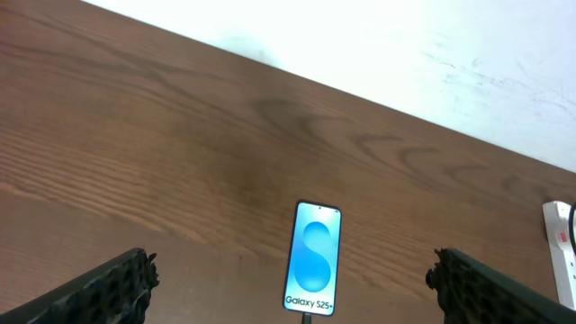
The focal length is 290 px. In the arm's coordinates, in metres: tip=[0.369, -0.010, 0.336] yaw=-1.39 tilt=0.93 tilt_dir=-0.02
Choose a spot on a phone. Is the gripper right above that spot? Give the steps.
Phone: pixel (315, 246)
Spot straight below the gripper: (222, 293)
Error right in the picture ≈ 0.131 m
Error up in the picture ≈ 0.068 m
Picture right, in the arm's axes = (cos(yaw), sin(yaw)) = (cos(-1.39), sin(-1.39)) = (0.180, -0.984)
Picture up, in the arm's axes = (-sin(yaw), cos(yaw)) = (0.984, 0.180)
Move = error right · picture right + error up · picture up = 0.131 · (0.180, -0.984) + 0.068 · (0.984, 0.180) = (0.090, -0.117) m
Goal = tip + move = (0.369, -0.010) + (0.090, -0.117) = (0.459, -0.127) m
Length of the move = √(0.090² + (-0.117)²) = 0.148 m
Lined up (within 0.02 m)? 0.148 ≥ 0.02, so no
